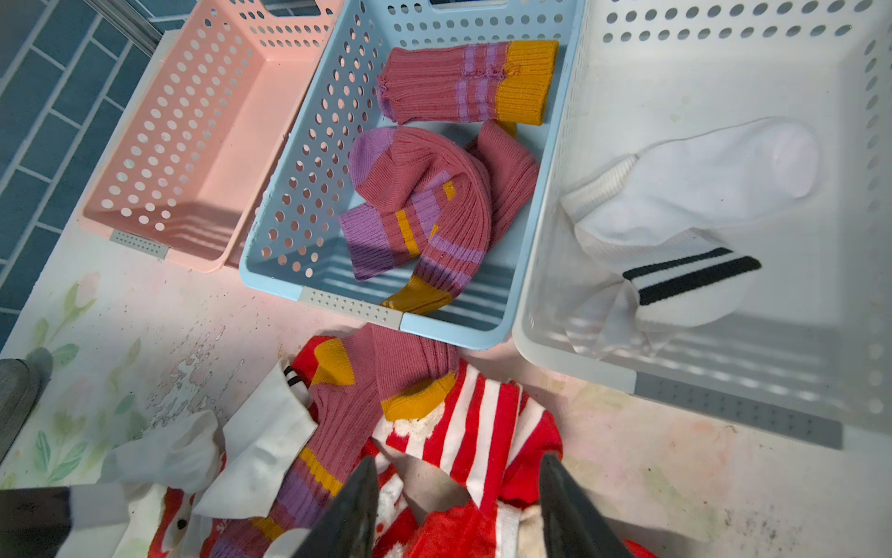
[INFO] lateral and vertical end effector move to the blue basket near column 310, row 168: left by 12.6cm, up by 5.3cm
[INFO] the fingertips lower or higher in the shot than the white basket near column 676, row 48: lower
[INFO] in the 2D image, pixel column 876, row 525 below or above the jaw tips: below
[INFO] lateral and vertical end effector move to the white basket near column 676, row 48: right by 19.7cm, up by 14.2cm
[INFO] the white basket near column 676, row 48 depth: 27.7cm
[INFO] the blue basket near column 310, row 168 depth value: 27.9cm
